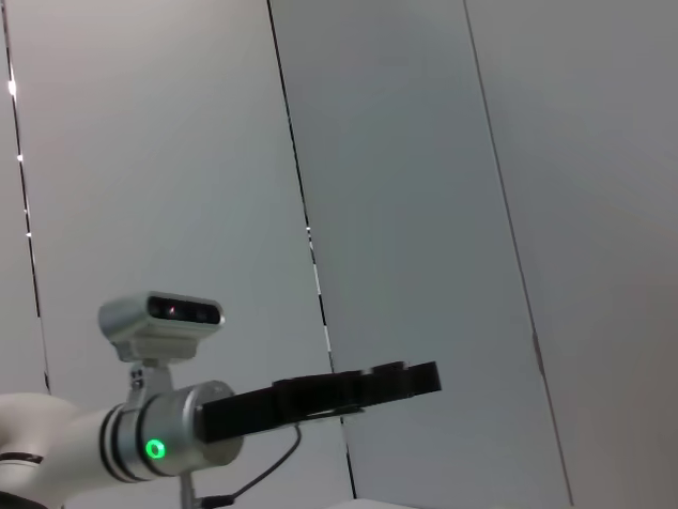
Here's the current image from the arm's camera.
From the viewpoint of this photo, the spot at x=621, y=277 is 617 millimetres away.
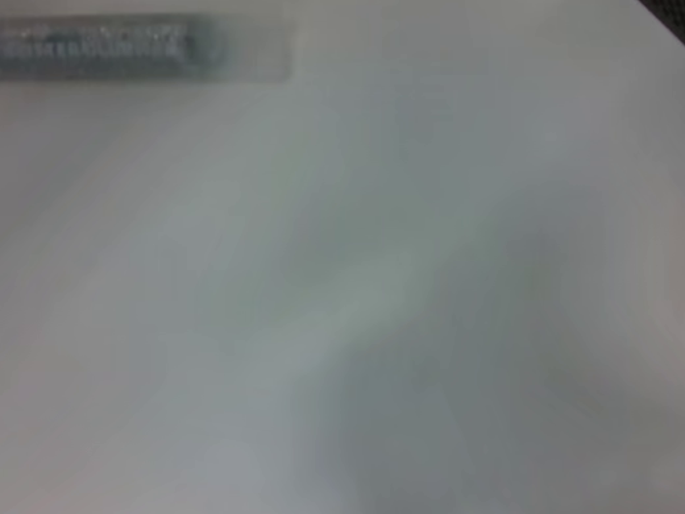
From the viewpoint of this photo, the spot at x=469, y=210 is 191 millimetres away.
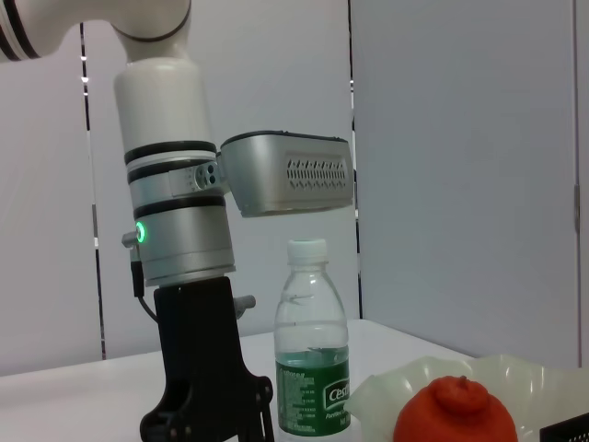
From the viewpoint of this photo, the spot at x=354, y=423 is 454 millimetres away.
